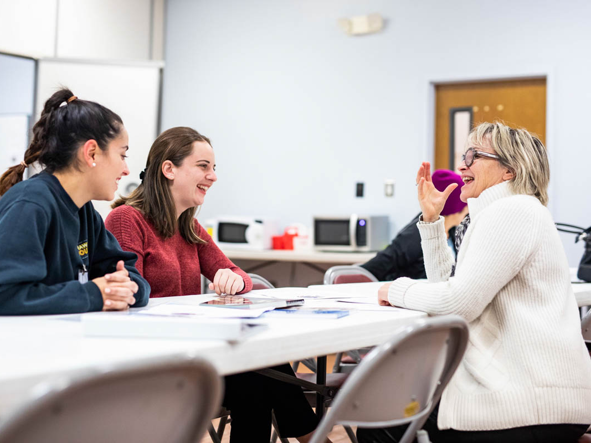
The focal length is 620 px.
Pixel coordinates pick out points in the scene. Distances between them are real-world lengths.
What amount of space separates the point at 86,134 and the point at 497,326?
106 centimetres

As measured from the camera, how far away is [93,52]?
5.48 meters

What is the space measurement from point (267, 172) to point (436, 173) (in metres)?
2.58

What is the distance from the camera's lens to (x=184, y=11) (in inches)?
231

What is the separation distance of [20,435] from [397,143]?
180 inches

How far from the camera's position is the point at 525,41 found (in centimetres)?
463

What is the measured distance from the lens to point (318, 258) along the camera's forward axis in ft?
14.8

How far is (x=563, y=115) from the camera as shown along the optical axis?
4527 millimetres

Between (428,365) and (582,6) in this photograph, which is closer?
(428,365)

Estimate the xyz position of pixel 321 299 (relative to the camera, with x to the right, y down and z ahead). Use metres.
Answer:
(0.07, 0.21, 1.67)

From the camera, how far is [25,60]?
5178 mm

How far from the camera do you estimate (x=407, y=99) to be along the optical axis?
16.3 ft

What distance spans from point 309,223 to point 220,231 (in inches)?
30.5

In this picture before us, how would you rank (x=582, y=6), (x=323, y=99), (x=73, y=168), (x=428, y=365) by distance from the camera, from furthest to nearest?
1. (x=323, y=99)
2. (x=582, y=6)
3. (x=73, y=168)
4. (x=428, y=365)

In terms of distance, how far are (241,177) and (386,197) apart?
1.35m

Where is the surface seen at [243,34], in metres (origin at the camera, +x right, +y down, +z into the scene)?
(-0.47, -1.69, 5.60)

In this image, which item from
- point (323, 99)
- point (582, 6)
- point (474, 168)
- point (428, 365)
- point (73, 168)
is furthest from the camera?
point (323, 99)

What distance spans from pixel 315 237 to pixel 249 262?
90cm

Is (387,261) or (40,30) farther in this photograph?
(40,30)

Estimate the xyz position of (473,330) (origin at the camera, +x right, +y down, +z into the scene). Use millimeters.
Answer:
(416, 255, 1466)

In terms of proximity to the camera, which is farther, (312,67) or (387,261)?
(312,67)

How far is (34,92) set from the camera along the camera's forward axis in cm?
528

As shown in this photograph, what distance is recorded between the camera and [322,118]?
17.3 ft
